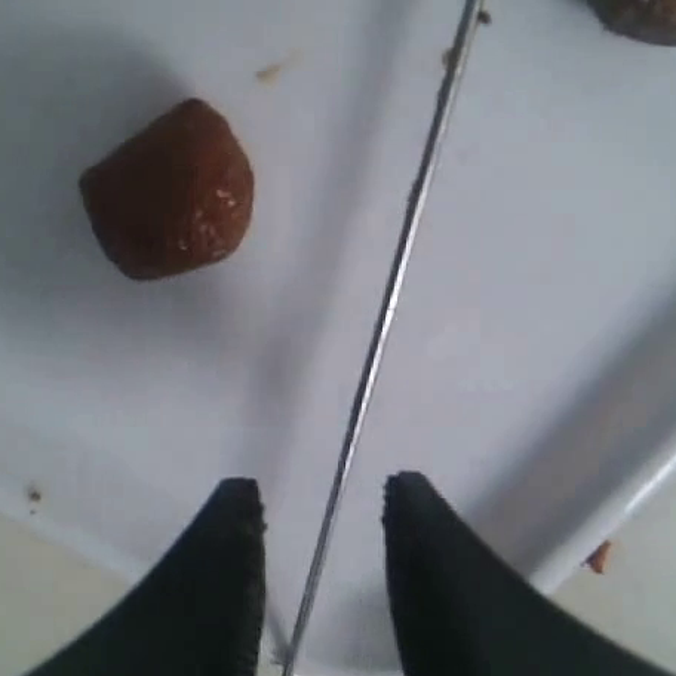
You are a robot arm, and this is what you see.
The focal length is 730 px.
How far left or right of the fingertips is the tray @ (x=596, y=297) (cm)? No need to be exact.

5 centimetres right, roughly.

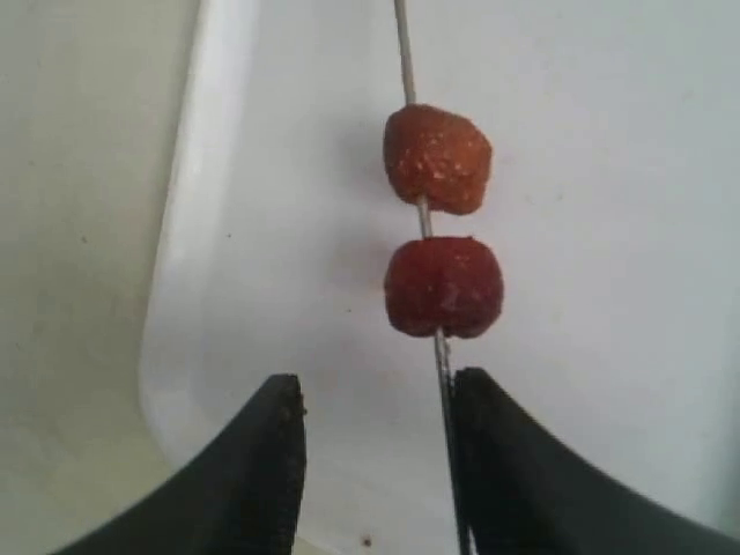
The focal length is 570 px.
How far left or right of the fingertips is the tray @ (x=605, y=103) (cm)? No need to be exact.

6 centimetres right, roughly.

